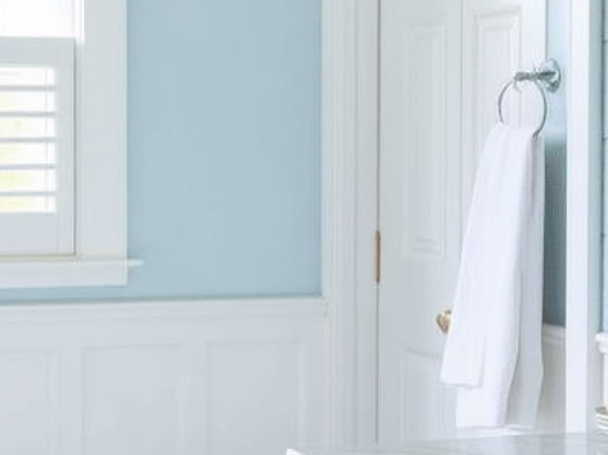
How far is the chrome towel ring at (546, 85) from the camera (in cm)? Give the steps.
Edges: (559, 68), (534, 132)
Real size ≈ 11.8 cm
Size in pixels = √((559 − 534)² + (132 − 68)²) = 69 px
Focal length ≈ 1880 px
Distance from the camera = focal length × real size ÷ size in pixels = 1880 × 11.8 ÷ 69 = 321.5 cm
